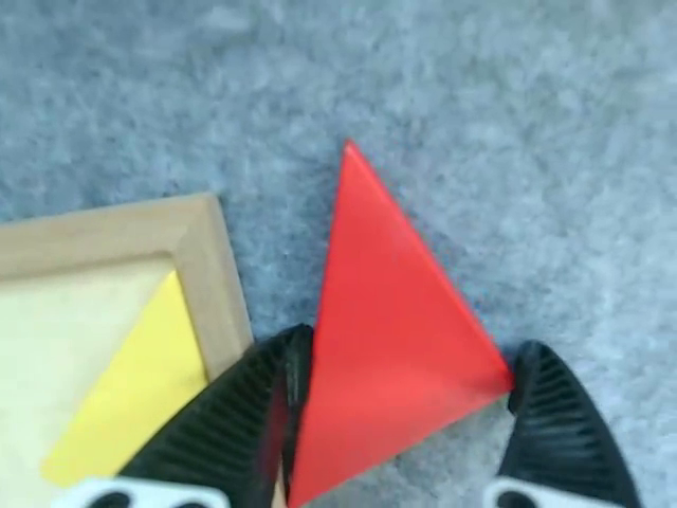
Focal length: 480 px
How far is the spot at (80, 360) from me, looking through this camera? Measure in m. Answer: 0.118m
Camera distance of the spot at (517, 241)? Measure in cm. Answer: 10.6cm
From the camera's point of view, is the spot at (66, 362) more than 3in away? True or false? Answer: true
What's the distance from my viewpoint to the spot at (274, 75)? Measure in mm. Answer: 95mm
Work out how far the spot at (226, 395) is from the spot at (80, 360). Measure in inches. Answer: 1.9in
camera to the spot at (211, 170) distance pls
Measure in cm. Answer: 10.3cm
